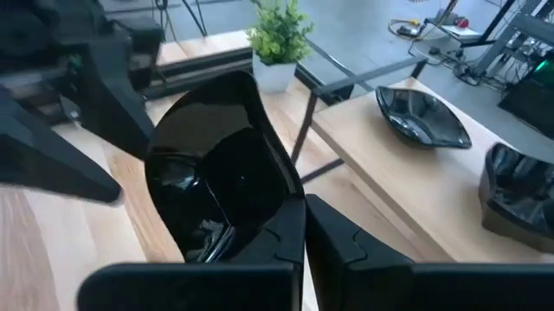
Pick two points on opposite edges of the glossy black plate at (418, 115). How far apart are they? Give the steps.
Physical size ≈ 9.6 cm
Opposite edges: (378, 100), (468, 136)
Apparent size = √((468 − 378)² + (136 − 100)²) = 97 px
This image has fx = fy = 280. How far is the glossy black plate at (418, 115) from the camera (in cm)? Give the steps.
Depth = focal length × physical size / apparent size = 280 × 9.6 / 97 = 27.7 cm
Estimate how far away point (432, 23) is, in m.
3.36
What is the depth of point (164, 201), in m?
0.14
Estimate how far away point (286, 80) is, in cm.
54.1
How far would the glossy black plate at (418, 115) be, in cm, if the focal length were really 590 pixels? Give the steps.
Depth = focal length × physical size / apparent size = 590 × 9.6 / 97 = 58.4 cm
